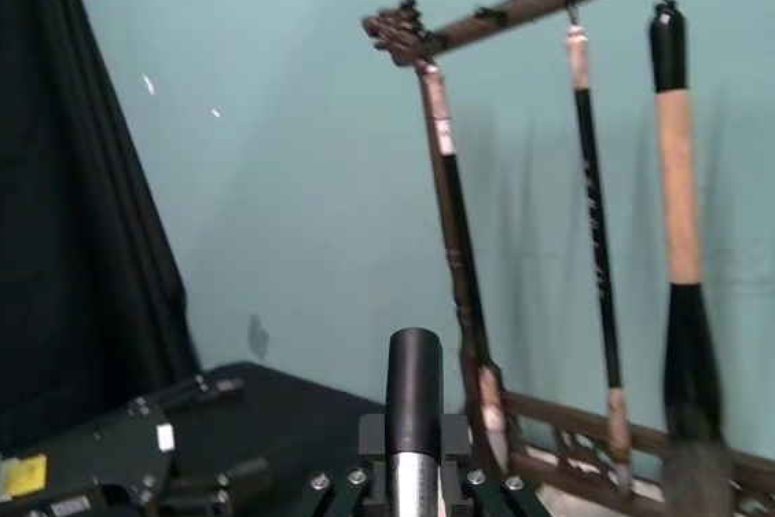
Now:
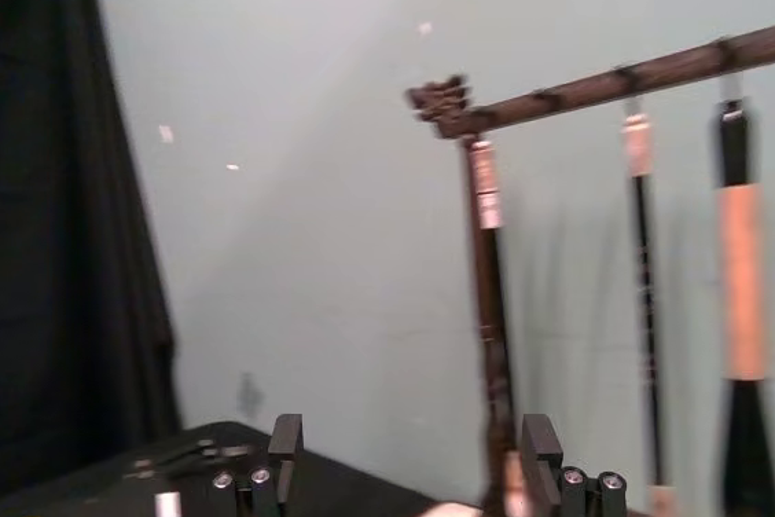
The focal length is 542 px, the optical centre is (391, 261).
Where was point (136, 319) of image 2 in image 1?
[141, 272]
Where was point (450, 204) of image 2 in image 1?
[419, 134]
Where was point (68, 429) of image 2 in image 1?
[91, 379]
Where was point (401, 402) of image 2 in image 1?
[392, 330]
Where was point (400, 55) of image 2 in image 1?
out of view
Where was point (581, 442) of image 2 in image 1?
[560, 354]
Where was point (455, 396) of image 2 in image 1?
[439, 320]
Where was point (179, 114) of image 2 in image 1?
[156, 65]
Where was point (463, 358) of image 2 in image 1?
[444, 284]
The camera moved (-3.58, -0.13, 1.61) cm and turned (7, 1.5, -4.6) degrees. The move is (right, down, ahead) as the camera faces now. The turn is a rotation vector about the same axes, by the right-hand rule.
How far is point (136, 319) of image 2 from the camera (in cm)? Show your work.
Match in image 1: (141, 272)
Lens distortion: small
Corrected for the turn = (141, 272) rotated by (-7, -1.5, 4.6) degrees = (119, 318)
Parallax in x = 119 - 136 = -17 px
Pixels from centre = 119 - 391 = -272 px
Depth = (focal length × move right - pixels from centre × move ahead) / parallax = (542 × (-3.58) - (-272) × 1.61) / (-17) = (-1940.36 - (-437.92)) / (-17) = -1502.44 / (-17) = 88.4 cm
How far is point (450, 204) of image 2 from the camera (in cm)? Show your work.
Match in image 1: (419, 134)
Lens distortion: small
Corrected for the turn = (419, 134) rotated by (-7, -1.5, 4.6) degrees = (412, 204)
Parallax in x = 412 - 450 = -38 px
Pixels from centre = 412 - 391 = 21 px
Depth = (focal length × move right - pixels from centre × move ahead) / parallax = (542 × (-3.58) - 21 × 1.61) / (-38) = (-1940.36 - 33.81) / (-38) = -1974.17 / (-38) = 52.0 cm
